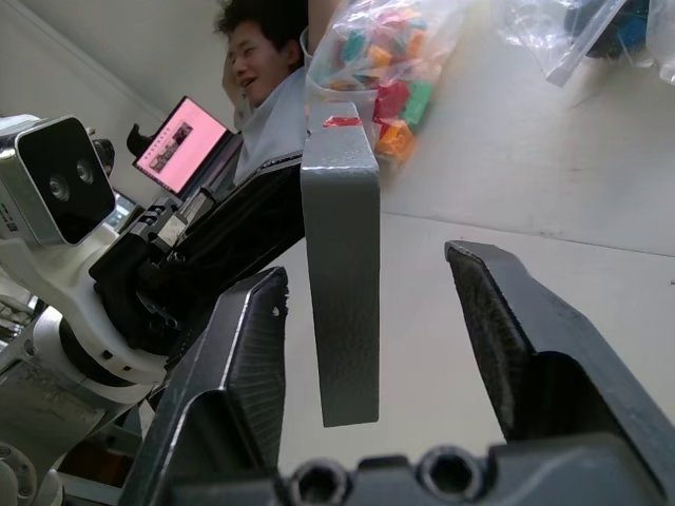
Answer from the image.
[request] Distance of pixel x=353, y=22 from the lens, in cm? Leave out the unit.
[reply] 51.0
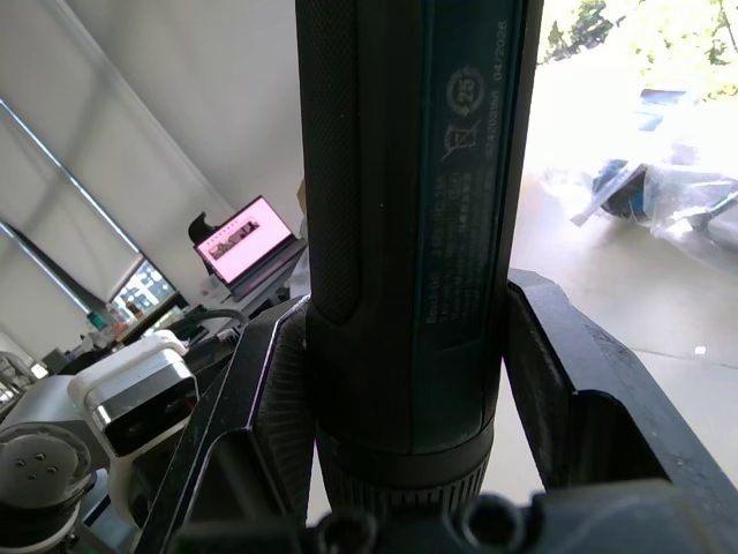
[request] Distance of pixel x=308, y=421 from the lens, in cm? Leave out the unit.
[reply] 8.1
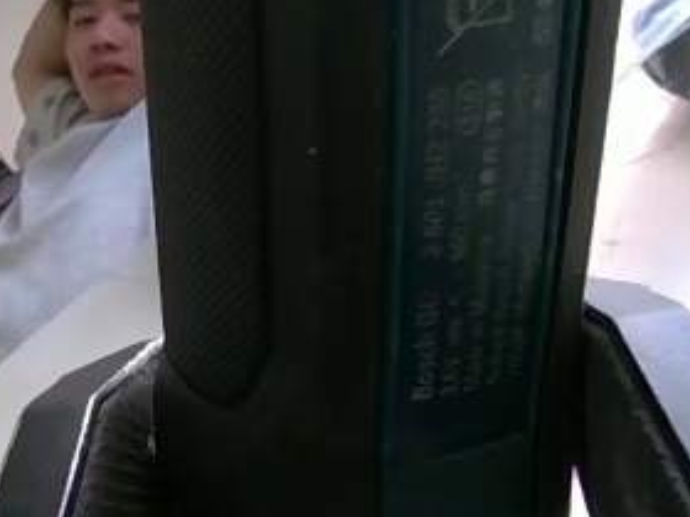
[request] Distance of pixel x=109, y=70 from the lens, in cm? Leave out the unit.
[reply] 100.9
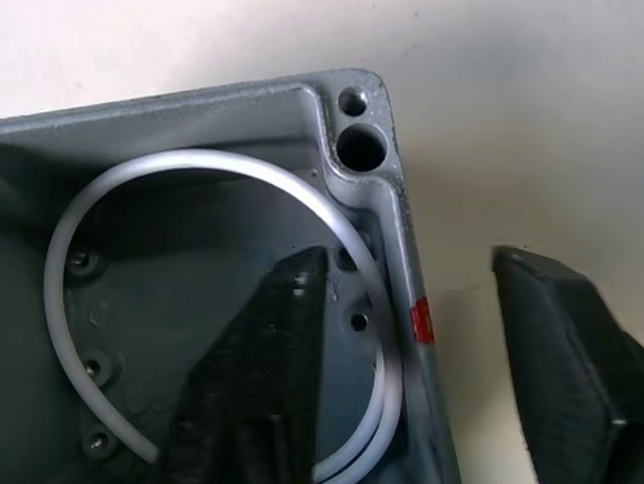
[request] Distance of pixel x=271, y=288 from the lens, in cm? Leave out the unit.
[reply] 8.3
